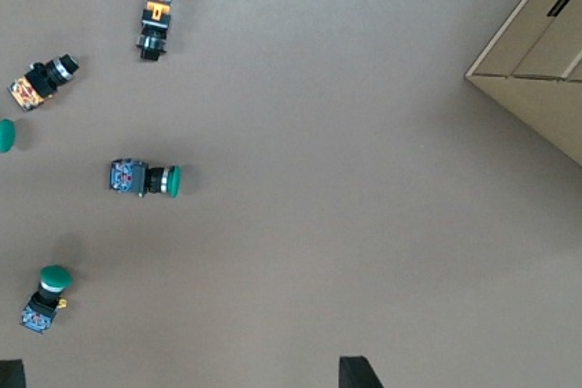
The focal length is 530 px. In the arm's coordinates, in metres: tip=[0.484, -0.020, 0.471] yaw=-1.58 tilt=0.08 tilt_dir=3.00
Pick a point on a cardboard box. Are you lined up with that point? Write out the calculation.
Cardboard box: at (567, 63)
Spot straight below the gripper: (208, 145)
Offset right in the picture ≈ 0.311 m
Offset up in the picture ≈ 0.091 m
Picture right, in the arm's axes = (cos(yaw), sin(yaw)) = (cos(-1.58), sin(-1.58)) = (-0.009, -1.000)
Picture up, in the arm's axes = (-sin(yaw), cos(yaw)) = (1.000, -0.009)
Move = offset right · picture right + offset up · picture up = 0.311 · (-0.009, -1.000) + 0.091 · (1.000, -0.009) = (0.088, -0.312) m
Goal = tip + move = (0.484, -0.020) + (0.088, -0.312) = (0.572, -0.332) m
Length of the move = √(0.088² + (-0.312)²) = 0.324 m
Lined up (within 0.02 m)? 0.324 ≥ 0.02, so no
